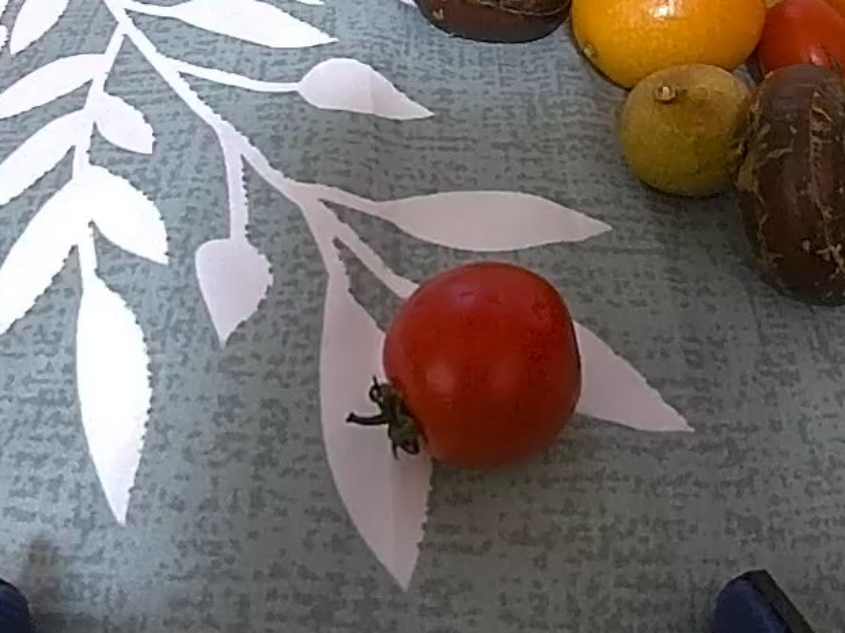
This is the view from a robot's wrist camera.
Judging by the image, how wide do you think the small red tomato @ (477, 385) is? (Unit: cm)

Approximately 2.9 cm.

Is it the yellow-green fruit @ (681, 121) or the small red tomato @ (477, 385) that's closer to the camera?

The small red tomato.

